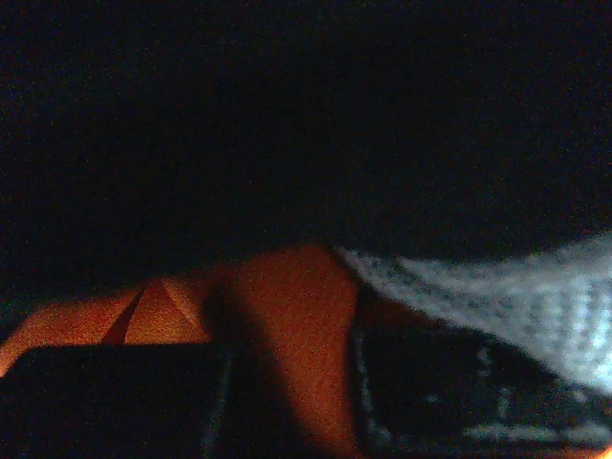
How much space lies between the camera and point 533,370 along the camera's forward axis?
0.108 feet

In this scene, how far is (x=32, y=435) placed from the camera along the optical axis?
0.029m

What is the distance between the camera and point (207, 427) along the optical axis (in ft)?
0.100

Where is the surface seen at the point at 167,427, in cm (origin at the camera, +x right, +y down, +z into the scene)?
(-1.2, 1.6, 3.0)

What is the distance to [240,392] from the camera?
3.6 centimetres

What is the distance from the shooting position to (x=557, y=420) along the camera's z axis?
3.0 cm

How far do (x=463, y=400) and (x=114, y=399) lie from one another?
30mm

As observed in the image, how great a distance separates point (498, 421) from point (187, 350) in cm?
2.7

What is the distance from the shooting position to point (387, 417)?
3.0 centimetres

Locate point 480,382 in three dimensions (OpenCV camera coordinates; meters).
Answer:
(0.015, 0.013, 0.032)

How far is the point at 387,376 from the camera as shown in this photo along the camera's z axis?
0.107ft

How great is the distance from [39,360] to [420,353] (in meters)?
0.035

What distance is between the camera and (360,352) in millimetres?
34

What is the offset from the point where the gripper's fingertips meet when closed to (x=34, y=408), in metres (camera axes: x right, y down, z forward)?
(-0.021, -0.003, -0.118)

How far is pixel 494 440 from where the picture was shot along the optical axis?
2.9 cm

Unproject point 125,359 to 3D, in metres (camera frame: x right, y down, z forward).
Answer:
(-0.017, 0.012, 0.034)

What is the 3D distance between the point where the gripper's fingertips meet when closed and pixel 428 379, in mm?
118

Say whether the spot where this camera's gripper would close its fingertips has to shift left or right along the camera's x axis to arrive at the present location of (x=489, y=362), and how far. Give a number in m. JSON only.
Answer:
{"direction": "right", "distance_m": 0.018}
